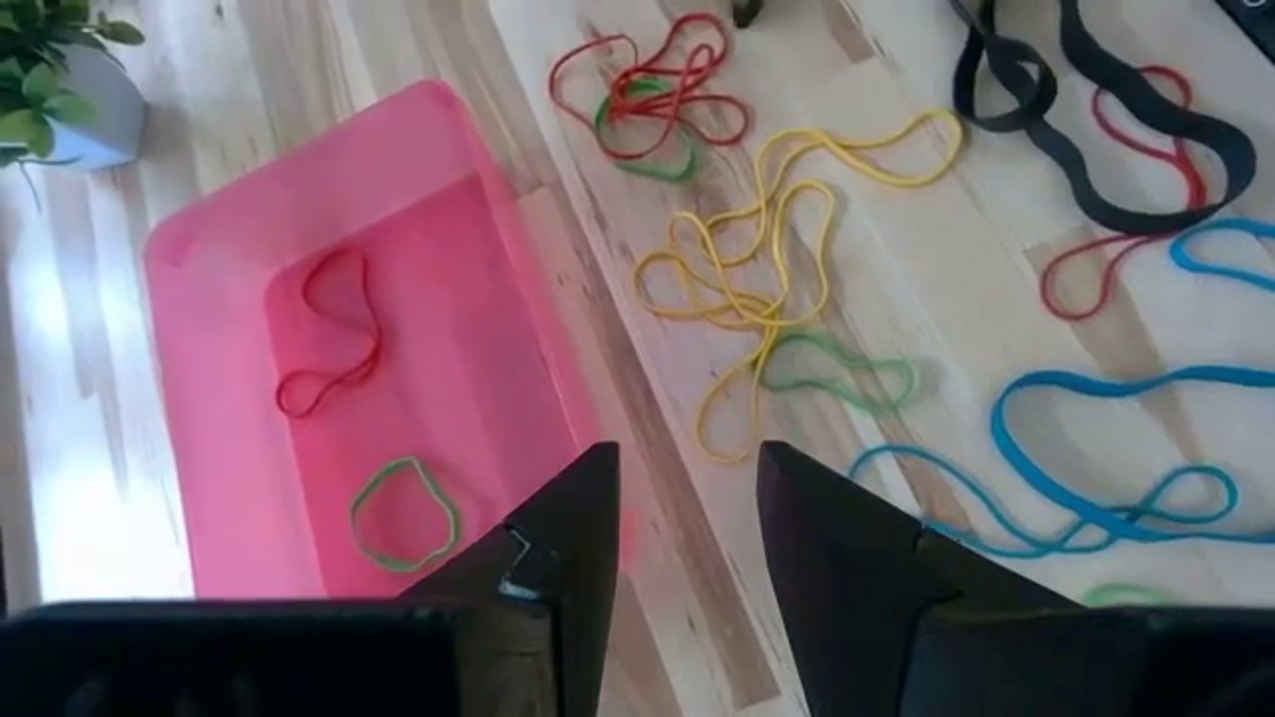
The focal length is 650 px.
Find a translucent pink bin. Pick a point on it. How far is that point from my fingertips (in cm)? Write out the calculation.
Where the fingertips would meet: at (701, 477), depth ≈ 11.0 cm
Translucent pink bin: at (391, 190), depth ≈ 37.1 cm
Ahead = object depth − fingertip depth = 37.1 − 11.0 = 26.1 cm
Right of the fingertips ≈ -15.5 cm
Down from the fingertips ≈ -12.0 cm
Straight-line distance = √(ahead² + right² + down²) = √(26.1² + (-15.5)² + (-12.0)²) = 32.6 cm
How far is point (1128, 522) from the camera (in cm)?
26.1
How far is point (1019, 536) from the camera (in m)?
0.27
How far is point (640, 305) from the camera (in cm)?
33.4
